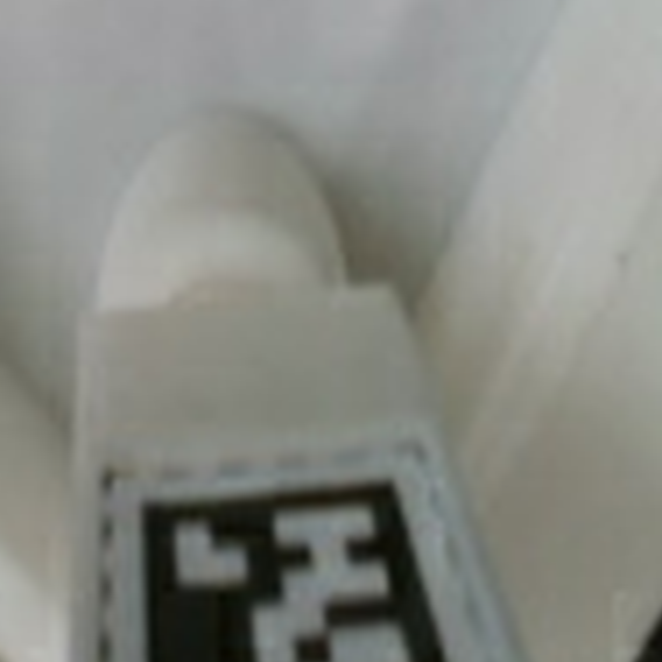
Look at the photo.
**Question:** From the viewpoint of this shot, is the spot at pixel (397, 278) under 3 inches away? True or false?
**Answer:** false

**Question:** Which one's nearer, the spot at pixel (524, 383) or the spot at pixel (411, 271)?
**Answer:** Looks like the spot at pixel (524, 383).

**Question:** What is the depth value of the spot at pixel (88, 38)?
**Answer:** I'd estimate 5.4 inches.

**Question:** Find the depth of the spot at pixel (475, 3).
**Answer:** It's 5.6 inches away.

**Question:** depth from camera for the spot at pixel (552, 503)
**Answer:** Close to 5.0 inches.

